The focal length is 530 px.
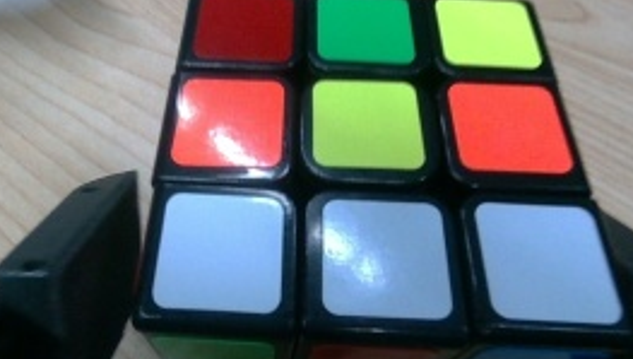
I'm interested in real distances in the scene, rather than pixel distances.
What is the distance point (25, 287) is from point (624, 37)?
178mm

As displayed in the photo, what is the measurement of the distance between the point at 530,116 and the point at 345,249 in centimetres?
3.1

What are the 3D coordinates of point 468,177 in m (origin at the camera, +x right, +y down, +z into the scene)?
(0.018, 0.000, 0.064)

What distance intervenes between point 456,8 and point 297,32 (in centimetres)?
2.4

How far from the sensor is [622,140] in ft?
0.48

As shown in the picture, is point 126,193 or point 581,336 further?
point 126,193

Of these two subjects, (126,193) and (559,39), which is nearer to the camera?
(126,193)

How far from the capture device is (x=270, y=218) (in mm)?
57

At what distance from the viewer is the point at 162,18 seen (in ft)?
0.52

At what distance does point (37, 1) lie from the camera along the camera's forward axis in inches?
6.21

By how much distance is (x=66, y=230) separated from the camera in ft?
0.21

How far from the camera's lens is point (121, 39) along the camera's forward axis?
15.2cm

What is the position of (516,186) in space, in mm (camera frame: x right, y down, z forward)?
(23, 1, 64)

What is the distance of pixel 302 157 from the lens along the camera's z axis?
0.06 meters

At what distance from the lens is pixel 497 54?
7.5 centimetres

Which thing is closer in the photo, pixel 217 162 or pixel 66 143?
pixel 217 162

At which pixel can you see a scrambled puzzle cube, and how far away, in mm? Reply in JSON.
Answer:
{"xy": [369, 124], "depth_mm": 65}
